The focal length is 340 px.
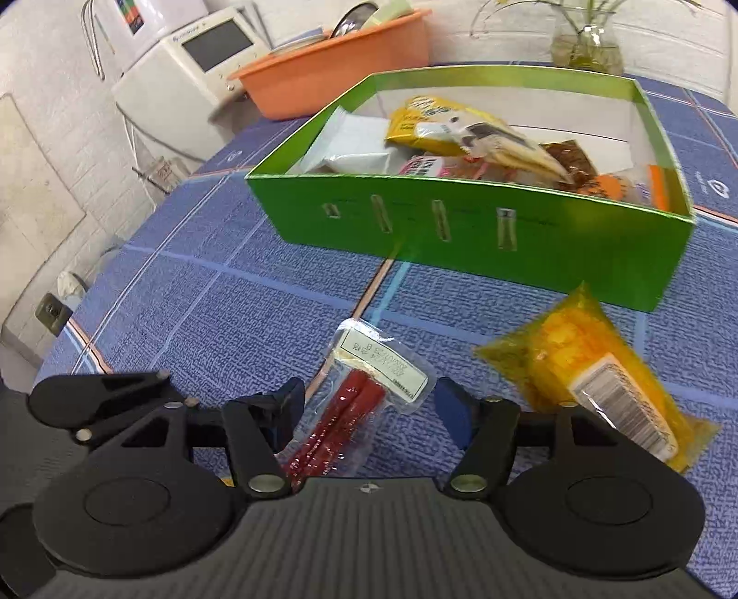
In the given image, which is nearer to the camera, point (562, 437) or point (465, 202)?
point (562, 437)

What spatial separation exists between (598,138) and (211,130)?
73.4cm

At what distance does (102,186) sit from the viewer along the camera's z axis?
0.781m

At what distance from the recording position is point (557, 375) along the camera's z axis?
0.115 meters

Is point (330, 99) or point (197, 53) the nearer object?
point (330, 99)

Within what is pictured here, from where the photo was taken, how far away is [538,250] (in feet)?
0.551

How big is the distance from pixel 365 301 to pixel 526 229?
4.24 inches

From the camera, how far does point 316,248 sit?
267 millimetres

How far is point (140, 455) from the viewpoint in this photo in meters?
0.054

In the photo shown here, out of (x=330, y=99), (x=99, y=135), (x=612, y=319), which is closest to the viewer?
(x=612, y=319)

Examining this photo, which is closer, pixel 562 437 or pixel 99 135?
pixel 562 437

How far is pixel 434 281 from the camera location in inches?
8.34

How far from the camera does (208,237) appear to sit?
0.341m

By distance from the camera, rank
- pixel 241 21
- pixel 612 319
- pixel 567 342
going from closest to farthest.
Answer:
pixel 567 342
pixel 612 319
pixel 241 21

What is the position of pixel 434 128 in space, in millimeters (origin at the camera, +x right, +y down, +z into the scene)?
(49, -130, 237)

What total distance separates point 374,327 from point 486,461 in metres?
0.126

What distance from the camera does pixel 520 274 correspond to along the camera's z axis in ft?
0.614

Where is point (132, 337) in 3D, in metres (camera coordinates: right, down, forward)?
(-0.236, 0.038, 0.280)

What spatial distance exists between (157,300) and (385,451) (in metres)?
0.277

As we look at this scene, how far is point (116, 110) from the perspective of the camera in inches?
28.64

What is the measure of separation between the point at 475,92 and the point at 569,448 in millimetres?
345

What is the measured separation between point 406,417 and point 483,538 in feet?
0.419

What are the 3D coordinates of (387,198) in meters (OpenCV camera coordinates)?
(0.010, -0.058, 0.194)
